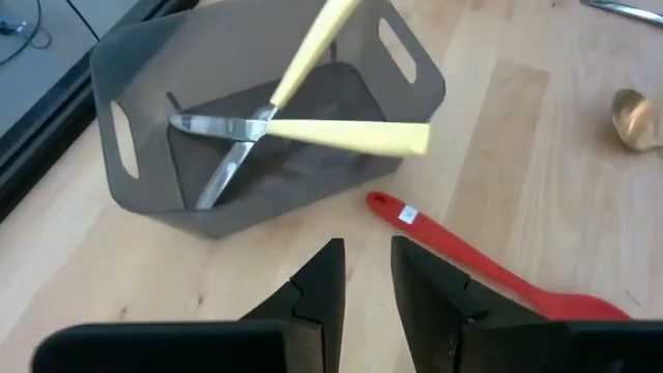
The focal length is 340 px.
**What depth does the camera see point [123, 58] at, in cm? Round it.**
Somewhere near 22 cm.

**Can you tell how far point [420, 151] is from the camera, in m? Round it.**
It's about 0.18 m away.

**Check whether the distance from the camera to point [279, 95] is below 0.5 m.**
Yes

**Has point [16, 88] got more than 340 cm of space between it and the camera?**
No

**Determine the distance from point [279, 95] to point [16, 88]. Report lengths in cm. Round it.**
It's about 176 cm.

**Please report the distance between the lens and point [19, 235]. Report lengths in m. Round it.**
0.25 m, roughly.

